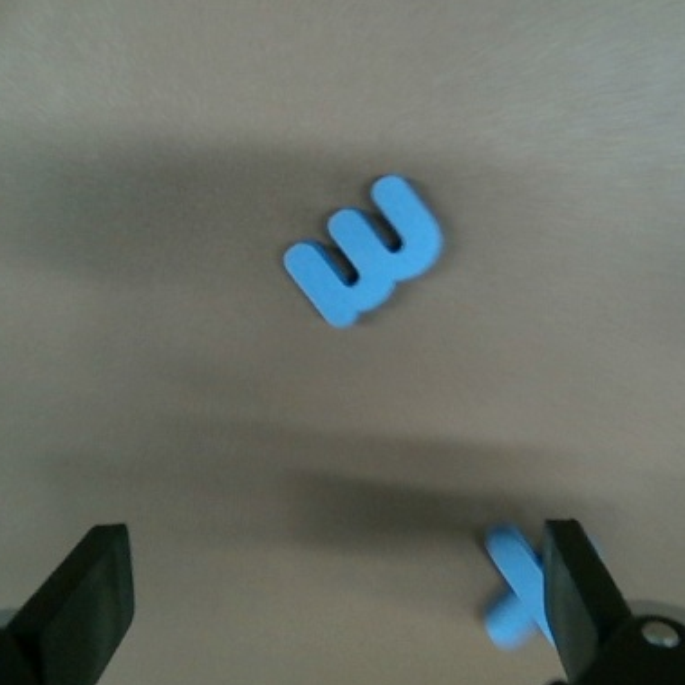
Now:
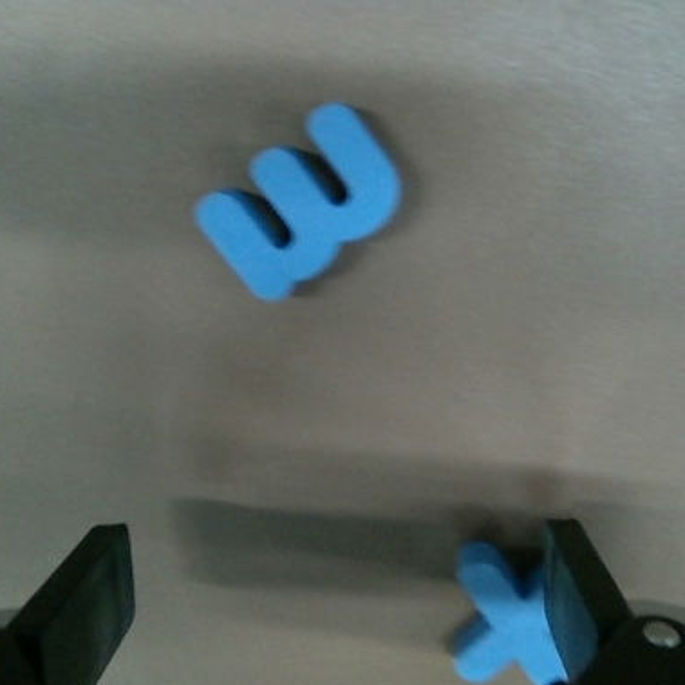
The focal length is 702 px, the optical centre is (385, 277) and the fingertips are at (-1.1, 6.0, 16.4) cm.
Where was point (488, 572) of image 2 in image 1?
[513, 549]
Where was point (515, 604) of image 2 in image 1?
[536, 578]
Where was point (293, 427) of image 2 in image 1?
[352, 428]
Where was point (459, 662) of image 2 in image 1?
[491, 626]
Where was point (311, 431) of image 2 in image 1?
[366, 432]
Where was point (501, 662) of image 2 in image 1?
[526, 628]
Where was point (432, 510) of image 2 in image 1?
[466, 498]
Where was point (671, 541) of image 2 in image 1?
[662, 526]
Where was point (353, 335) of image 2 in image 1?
[403, 354]
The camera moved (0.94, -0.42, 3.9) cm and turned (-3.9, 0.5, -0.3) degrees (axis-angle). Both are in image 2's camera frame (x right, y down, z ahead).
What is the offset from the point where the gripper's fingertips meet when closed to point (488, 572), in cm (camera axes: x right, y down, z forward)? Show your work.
Match in image 1: (513, 549)
Lens distortion: small
With the camera's turn undone = (513, 549) rotated by (3.9, -0.5, 0.3) degrees = (502, 496)
Parallax in y = 496 - 572 = -76 px
Pixels from centre = 496 - 277 = 219 px
Depth = (focal length * move down - pixels from centre * move ahead) / parallax = (702 * (-0.42) - 219 * 3.9) / (-76) = (-294.84 - 854.1) / (-76) = -1148.94 / (-76) = 15.1 cm
Right of the camera = (x - centre x) * depth / focal length = (488 - 385) * 15.1 / 702 = 2.2 cm
Down from the camera = (y - centre y) * depth / focal length = (572 - 277) * 15.1 / 702 = 6.3 cm
From the fingertips = (right, down, depth) - fingertips = (2.2, 6.3, 15.1) - (-1.1, 6.0, 16.4) = (3.3, 0.3, -1.3) cm
Between the fingers? maybe
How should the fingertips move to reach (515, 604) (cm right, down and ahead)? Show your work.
Match in image 1: (536, 578)
Lens distortion: small
With the camera's turn undone = (536, 578) rotated by (3.9, -0.5, 0.3) degrees = (524, 523)
Parallax in y = 523 - 604 = -81 px
Pixels from centre = 523 - 277 = 246 px
Depth = (focal length * move down - pixels from centre * move ahead) / parallax = (702 * (-0.42) - 246 * 3.9) / (-81) = (-294.84 - 959.4) / (-81) = -1254.24 / (-81) = 15.5 cm
Right of the camera = (x - centre x) * depth / focal length = (515 - 385) * 15.5 / 702 = 2.9 cm
Down from the camera = (y - centre y) * depth / focal length = (604 - 277) * 15.5 / 702 = 7.2 cm
From the fingertips = (right, down, depth) - fingertips = (2.9, 7.2, 15.5) - (-1.1, 6.0, 16.4) = (4.0, 1.2, -0.9) cm
Between the fingers? maybe
